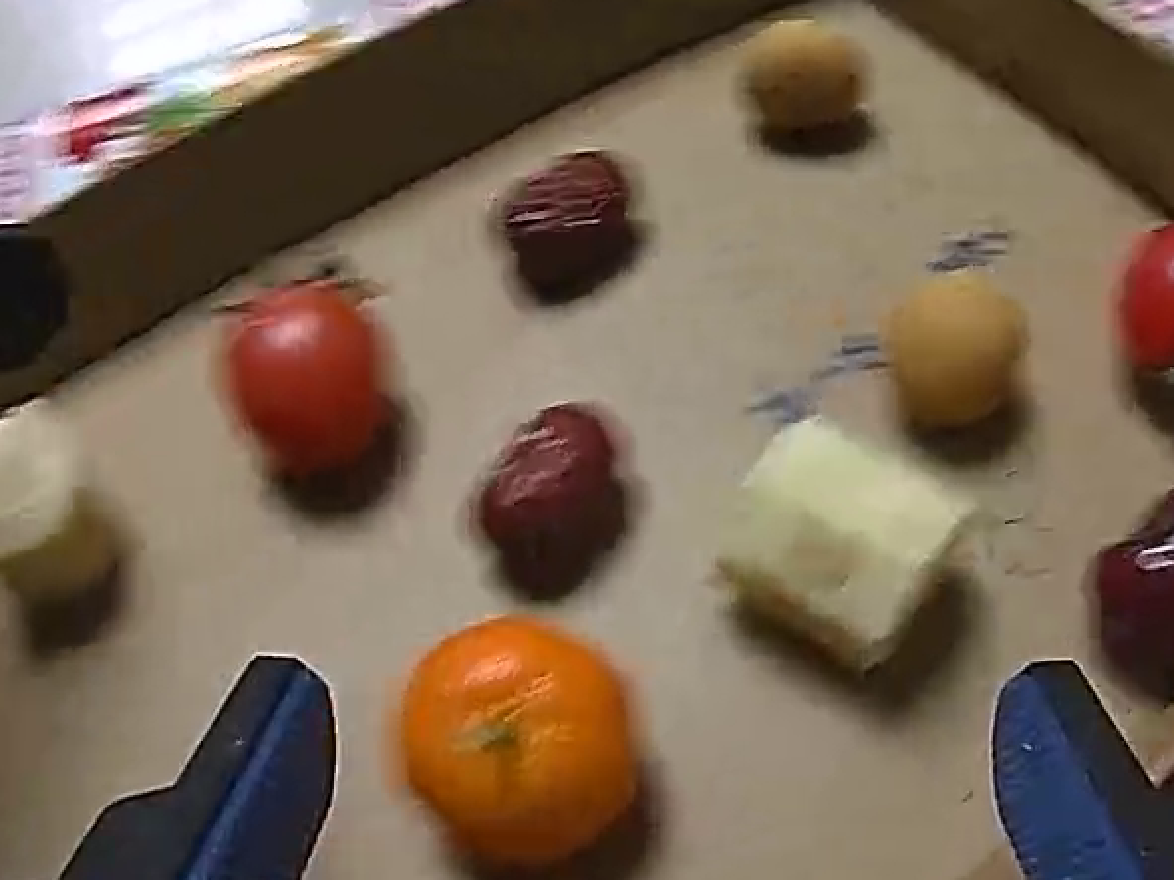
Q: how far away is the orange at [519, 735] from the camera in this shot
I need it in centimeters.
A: 15.7cm
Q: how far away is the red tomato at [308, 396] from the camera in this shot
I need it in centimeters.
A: 20.6cm
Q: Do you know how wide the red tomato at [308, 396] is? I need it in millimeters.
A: 28mm
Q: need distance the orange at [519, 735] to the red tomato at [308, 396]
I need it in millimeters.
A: 78mm
